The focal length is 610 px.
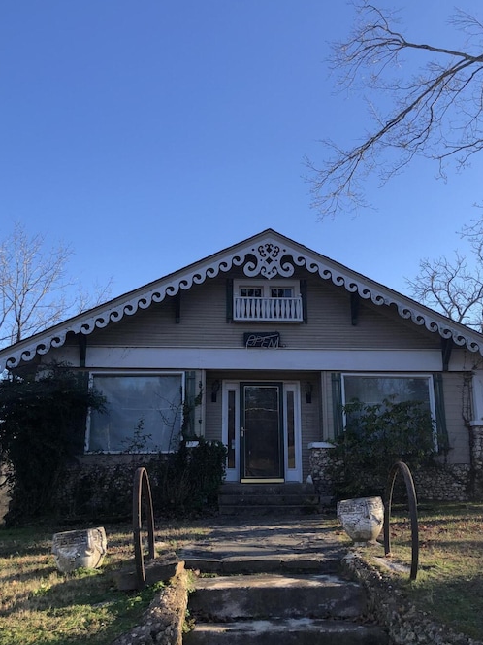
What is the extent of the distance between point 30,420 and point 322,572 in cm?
685

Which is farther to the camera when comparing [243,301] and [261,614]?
[243,301]

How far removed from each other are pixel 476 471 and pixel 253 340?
520 centimetres

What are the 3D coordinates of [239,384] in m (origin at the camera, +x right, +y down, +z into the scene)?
(-0.05, 1.31, 12.99)

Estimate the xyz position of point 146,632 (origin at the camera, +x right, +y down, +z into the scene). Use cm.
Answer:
(-62, 205, 410)

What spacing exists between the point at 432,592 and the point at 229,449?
794cm

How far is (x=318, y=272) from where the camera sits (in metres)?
12.6

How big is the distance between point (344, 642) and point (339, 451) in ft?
24.1

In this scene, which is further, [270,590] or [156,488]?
[156,488]

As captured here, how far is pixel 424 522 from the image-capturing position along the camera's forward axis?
30.7ft

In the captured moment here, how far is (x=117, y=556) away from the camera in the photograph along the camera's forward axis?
694cm

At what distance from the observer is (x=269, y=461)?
1266 cm

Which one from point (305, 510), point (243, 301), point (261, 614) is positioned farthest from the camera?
point (243, 301)

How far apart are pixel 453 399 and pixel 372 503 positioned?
638cm

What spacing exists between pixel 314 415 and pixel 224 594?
786cm

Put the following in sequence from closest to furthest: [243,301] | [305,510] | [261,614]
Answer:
1. [261,614]
2. [305,510]
3. [243,301]

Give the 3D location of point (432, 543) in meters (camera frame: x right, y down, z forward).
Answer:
(2.30, 2.66, 7.36)

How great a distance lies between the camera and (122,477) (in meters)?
11.5

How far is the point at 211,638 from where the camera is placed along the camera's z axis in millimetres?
4552

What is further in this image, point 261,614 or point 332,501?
point 332,501

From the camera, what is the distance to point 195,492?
36.3 ft

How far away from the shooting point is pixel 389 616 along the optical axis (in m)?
4.59

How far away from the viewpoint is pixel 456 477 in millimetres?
12216
